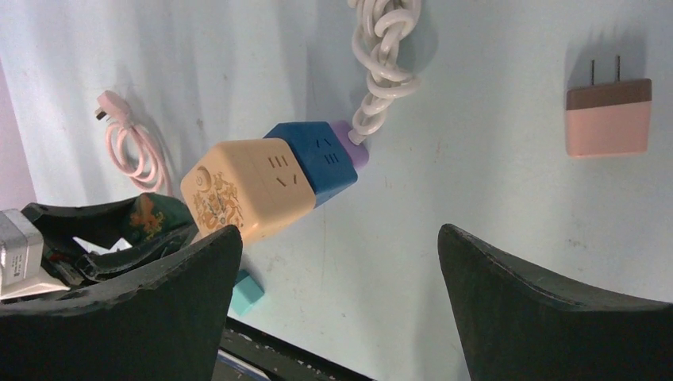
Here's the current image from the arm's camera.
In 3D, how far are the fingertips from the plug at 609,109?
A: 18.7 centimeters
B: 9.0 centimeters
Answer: A
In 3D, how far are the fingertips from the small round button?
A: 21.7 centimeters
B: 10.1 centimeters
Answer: B
